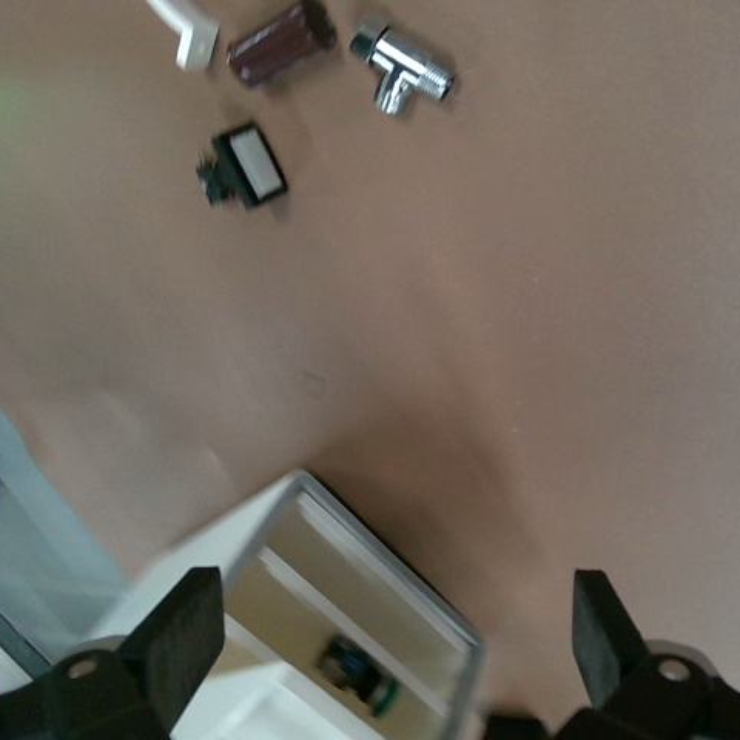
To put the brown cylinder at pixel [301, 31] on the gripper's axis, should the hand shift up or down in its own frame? up
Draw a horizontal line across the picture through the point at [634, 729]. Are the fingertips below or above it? above
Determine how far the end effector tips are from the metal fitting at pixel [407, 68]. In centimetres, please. approximately 28.4 cm
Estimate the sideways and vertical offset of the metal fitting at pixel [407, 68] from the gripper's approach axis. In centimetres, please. left by 0.5 cm; up by 21.7 cm
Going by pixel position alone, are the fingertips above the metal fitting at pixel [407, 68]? no
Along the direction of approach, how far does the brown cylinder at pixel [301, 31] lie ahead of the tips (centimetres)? approximately 18.7 cm
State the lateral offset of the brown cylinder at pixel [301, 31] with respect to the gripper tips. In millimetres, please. left by 64 mm
